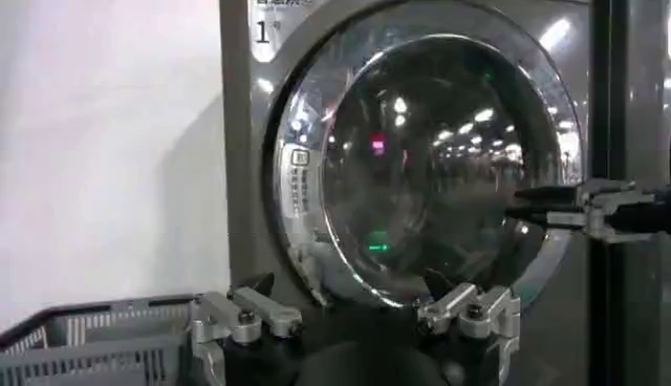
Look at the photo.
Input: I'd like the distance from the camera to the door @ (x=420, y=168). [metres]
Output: 0.636
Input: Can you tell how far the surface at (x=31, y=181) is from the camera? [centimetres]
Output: 105.6
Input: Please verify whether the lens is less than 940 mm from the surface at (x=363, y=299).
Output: yes
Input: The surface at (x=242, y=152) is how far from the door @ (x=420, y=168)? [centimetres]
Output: 31.9
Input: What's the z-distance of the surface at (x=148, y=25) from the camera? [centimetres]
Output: 111.9
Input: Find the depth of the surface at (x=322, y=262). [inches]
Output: 19.4
